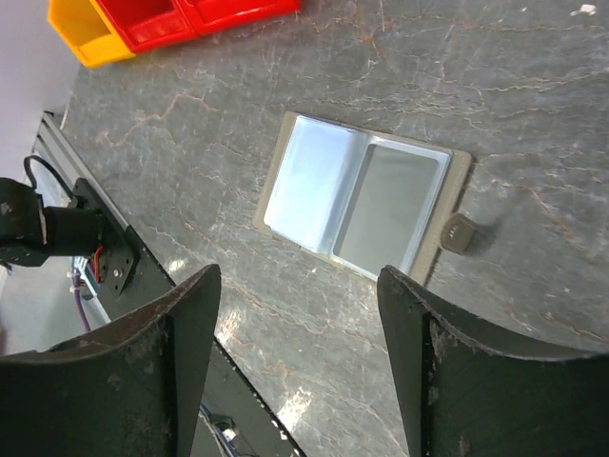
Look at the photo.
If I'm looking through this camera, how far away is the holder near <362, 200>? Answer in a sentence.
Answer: The holder near <362, 200> sits 268 mm from the camera.
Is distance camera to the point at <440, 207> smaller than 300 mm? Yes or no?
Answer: yes
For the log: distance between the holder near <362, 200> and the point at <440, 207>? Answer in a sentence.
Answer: The 3D distance between the holder near <362, 200> and the point at <440, 207> comes to 55 mm.
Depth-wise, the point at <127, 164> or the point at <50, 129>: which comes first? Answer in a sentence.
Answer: Checking the point at <127, 164> against the point at <50, 129>, the one with less depth is the point at <127, 164>.
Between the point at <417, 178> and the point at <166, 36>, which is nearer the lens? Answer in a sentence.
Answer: Of the point at <166, 36> and the point at <417, 178>, the shallower in depth is the point at <417, 178>.
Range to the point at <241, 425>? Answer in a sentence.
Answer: The estimated depth of the point at <241, 425> from the camera is 337 mm.
